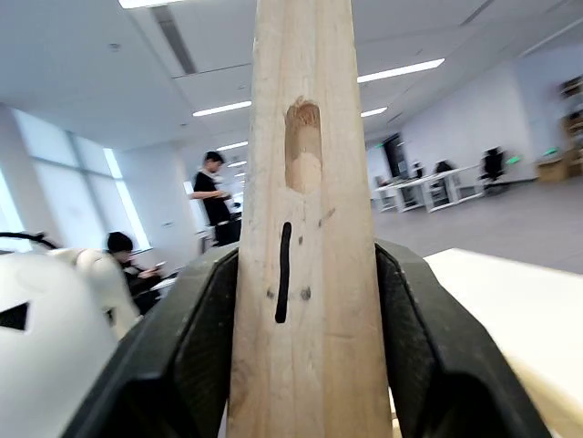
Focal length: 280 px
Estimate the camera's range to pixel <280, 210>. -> approximately 8 cm
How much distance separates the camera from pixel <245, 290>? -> approximately 8 cm
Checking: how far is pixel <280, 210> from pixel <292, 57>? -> approximately 6 cm
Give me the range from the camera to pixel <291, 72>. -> approximately 10 cm
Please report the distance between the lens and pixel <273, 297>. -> approximately 8 cm
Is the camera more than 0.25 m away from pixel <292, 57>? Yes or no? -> no
